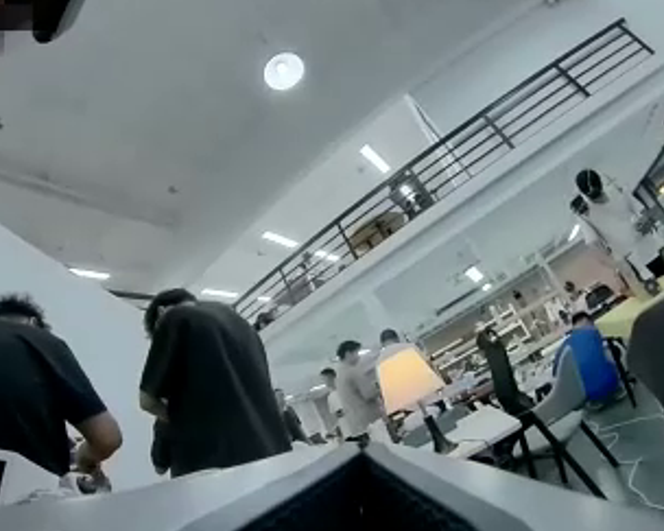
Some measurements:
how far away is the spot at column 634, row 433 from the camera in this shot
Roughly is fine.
1.4 metres
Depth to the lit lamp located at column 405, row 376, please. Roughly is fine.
1.0 metres
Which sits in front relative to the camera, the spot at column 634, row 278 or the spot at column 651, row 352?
the spot at column 651, row 352
